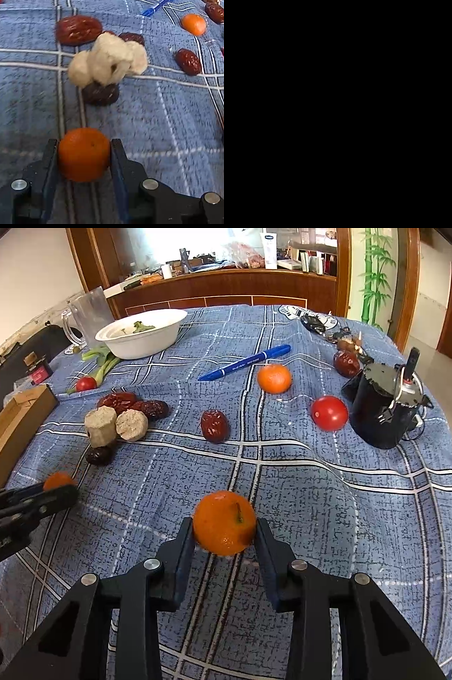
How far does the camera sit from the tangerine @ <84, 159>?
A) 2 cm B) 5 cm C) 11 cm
C
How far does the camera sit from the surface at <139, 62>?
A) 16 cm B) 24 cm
A
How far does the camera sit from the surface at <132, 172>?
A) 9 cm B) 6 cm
A
